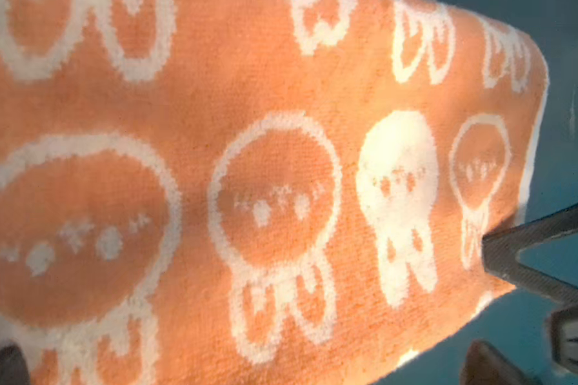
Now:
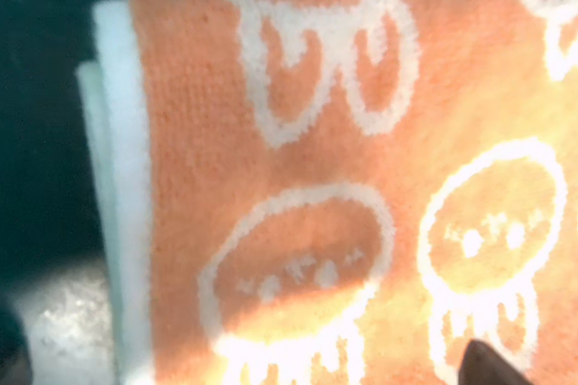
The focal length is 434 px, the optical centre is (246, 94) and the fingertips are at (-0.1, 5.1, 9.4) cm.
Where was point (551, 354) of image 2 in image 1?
[349, 324]
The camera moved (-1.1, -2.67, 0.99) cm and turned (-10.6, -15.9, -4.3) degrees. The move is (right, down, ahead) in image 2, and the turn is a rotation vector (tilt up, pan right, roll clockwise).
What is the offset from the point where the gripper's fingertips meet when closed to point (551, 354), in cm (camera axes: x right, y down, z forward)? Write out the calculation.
Match in image 1: (349, 324)
Lens distortion: small
With the camera's turn undone = (349, 324) rotated by (10.6, 15.9, 4.3) degrees = (458, 258)
Shift in y = 258 − 354 = -96 px
Pixels from centre = 258 − 94 = 164 px
Depth = (focal length × move down − pixels from centre × move ahead) ÷ shift = (434 × (-2.67) − 164 × 0.99) ÷ (-96) = (-1158.78 − 162.36) ÷ (-96) = -1321.14 ÷ (-96) = 13.8 cm
Right of the camera ≈ 9.8 cm
Down from the camera ≈ 7.7 cm
From the fingertips = (right, down, depth) − fingertips = (9.8, 7.7, 13.8) − (-0.1, 5.1, 9.4) = (9.9, 2.6, 4.4) cm
Would the fingertips close on that exact spot? no
